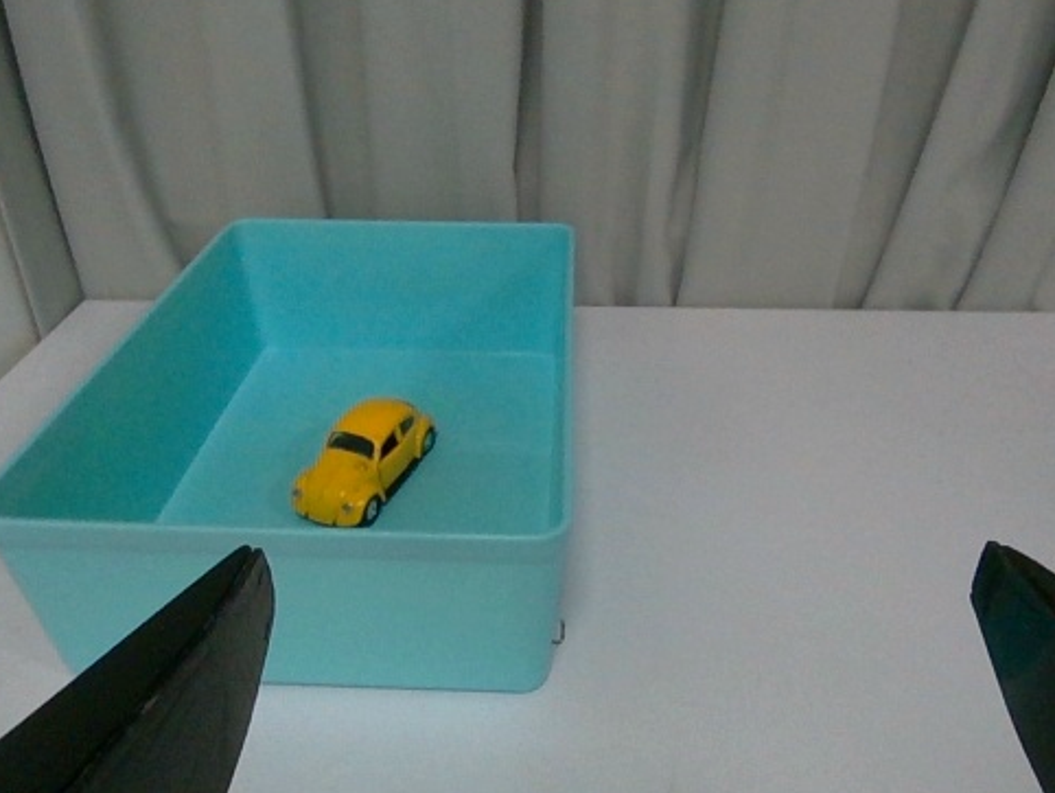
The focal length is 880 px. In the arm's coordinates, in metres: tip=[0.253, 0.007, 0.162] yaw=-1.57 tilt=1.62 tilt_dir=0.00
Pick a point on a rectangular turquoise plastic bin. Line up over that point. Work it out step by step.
Rectangular turquoise plastic bin: at (169, 461)
Going straight down, the gripper lands: below the picture
Error right in the picture ~ -0.206 m
Error up in the picture ~ 0.332 m
Picture right, in the arm's axes = (cos(yaw), sin(yaw)) = (cos(-1.57), sin(-1.57)) = (0.001, -1.000)
Picture up, in the arm's axes = (-sin(yaw), cos(yaw)) = (1.000, 0.001)
Move = error right * picture right + error up * picture up = -0.206 * (0.001, -1.000) + 0.332 * (1.000, 0.001) = (0.332, 0.206) m
Target = tip + move = (0.253, 0.007) + (0.332, 0.206) = (0.585, 0.213) m
Length of the move = sqrt(0.332**2 + 0.206**2) = 0.391 m
Lined up already (within 0.02 m)? 0.391 >= 0.02, so no
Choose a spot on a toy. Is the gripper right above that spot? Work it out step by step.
Toy: at (384, 434)
Going straight down, the gripper lands: below the picture
Error right in the picture ~ -0.084 m
Error up in the picture ~ 0.329 m
Picture right, in the arm's axes = (cos(yaw), sin(yaw)) = (cos(-1.57), sin(-1.57)) = (0.001, -1.000)
Picture up, in the arm's axes = (-sin(yaw), cos(yaw)) = (1.000, 0.001)
Move = error right * picture right + error up * picture up = -0.084 * (0.001, -1.000) + 0.329 * (1.000, 0.001) = (0.329, 0.084) m
Target = tip + move = (0.253, 0.007) + (0.329, 0.084) = (0.582, 0.091) m
Length of the move = sqrt(0.329**2 + 0.084**2) = 0.340 m
Lined up (within 0.02 m)? 0.340 >= 0.02, so no
